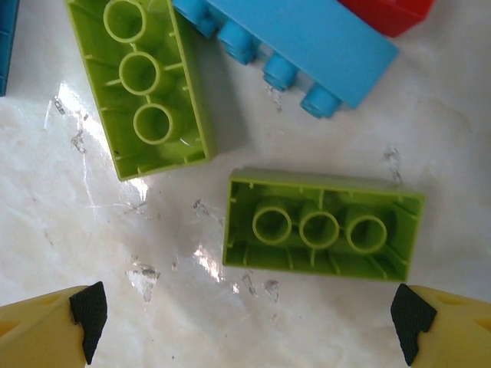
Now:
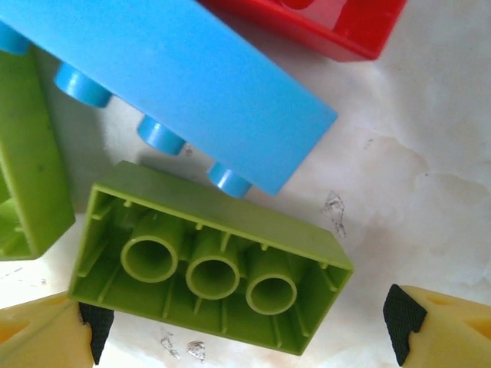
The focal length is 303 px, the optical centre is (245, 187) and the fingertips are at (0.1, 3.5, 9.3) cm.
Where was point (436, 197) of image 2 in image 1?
[479, 151]
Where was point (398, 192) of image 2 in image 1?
[445, 146]
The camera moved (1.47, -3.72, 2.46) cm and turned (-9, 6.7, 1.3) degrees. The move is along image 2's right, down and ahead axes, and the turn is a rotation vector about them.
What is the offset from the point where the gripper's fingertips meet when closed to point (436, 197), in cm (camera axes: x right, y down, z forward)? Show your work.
In image 1: (479, 151)
Lens distortion: small
Corrected for the turn = (479, 151) rotated by (9, -6.7, -1.3) degrees = (432, 101)
Shift in y = 101 - 197 = -96 px
Pixels from centre = 101 - 187 = -86 px
Depth = (focal length * move down - pixels from centre * move ahead) / shift = (303 * (-3.72) - (-86) * 2.46) / (-96) = (-1127.16 - (-211.56)) / (-96) = -915.6 / (-96) = 9.5 cm
Right of the camera = (x - centre x) * depth / focal length = (436 - 245) * 9.5 / 303 = 6.0 cm
Down from the camera = (y - centre y) * depth / focal length = (197 - 187) * 9.5 / 303 = 0.3 cm
From the fingertips = (right, down, depth) - fingertips = (6.0, 0.3, 9.5) - (0.1, 3.5, 9.3) = (5.9, -3.2, 0.2) cm
Between the fingers? no
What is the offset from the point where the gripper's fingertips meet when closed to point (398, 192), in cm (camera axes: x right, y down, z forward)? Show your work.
In image 1: (445, 146)
Lens distortion: small
Corrected for the turn = (445, 146) rotated by (9, -6.7, -1.3) degrees = (402, 96)
Shift in y = 96 - 192 = -96 px
Pixels from centre = 96 - 187 = -91 px
Depth = (focal length * move down - pixels from centre * move ahead) / shift = (303 * (-3.72) - (-91) * 2.46) / (-96) = (-1127.16 - (-223.86)) / (-96) = -903.3 / (-96) = 9.4 cm
Right of the camera = (x - centre x) * depth / focal length = (398 - 245) * 9.4 / 303 = 4.7 cm
Down from the camera = (y - centre y) * depth / focal length = (192 - 187) * 9.4 / 303 = 0.2 cm
From the fingertips = (right, down, depth) - fingertips = (4.7, 0.2, 9.4) - (0.1, 3.5, 9.3) = (4.6, -3.3, 0.1) cm
Between the fingers? no
